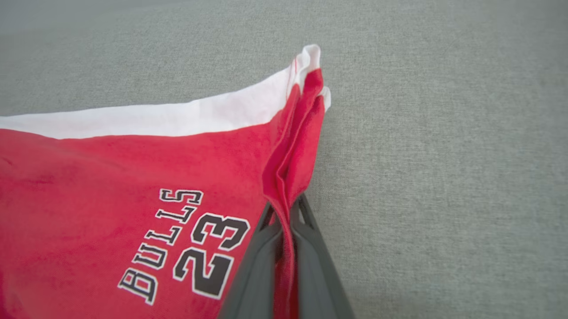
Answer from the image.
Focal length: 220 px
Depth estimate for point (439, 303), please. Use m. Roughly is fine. 0.11 metres.
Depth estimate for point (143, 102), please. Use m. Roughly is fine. 0.18 metres.
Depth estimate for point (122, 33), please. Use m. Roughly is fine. 0.24 metres.
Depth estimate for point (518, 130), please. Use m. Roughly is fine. 0.13 metres.
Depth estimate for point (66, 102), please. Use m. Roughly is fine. 0.20 metres.
